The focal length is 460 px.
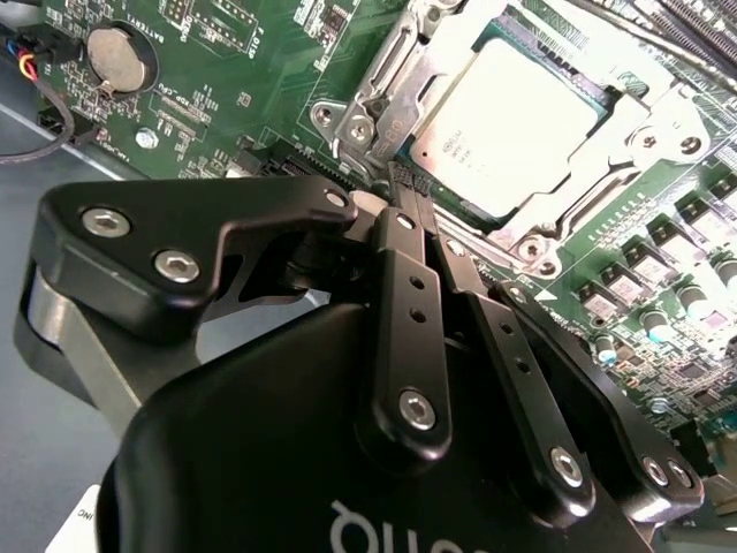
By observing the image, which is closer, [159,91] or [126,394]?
[126,394]

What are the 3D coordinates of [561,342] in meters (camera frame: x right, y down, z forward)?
(0.050, 0.017, 0.117)

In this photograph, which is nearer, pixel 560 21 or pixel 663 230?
pixel 560 21

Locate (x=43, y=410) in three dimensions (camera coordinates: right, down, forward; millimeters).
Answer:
(-82, 34, 114)

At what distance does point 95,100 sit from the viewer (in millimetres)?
166

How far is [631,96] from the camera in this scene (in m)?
0.123

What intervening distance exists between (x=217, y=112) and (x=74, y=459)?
11.4cm

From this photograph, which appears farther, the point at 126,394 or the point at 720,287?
the point at 720,287

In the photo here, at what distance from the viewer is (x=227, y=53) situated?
14.6 centimetres

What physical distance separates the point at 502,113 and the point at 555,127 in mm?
16

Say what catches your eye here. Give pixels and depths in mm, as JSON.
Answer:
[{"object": "cpu", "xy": [507, 121], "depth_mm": 133}, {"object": "green motherboard", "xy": [232, 104], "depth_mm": 156}]

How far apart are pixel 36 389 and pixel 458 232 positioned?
0.136 m

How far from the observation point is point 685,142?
0.440ft

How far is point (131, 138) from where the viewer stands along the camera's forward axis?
0.172m

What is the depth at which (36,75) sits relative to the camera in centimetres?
14.3

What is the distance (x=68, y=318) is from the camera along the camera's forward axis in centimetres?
7.3

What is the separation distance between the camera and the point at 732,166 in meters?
0.133

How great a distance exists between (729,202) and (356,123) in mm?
114
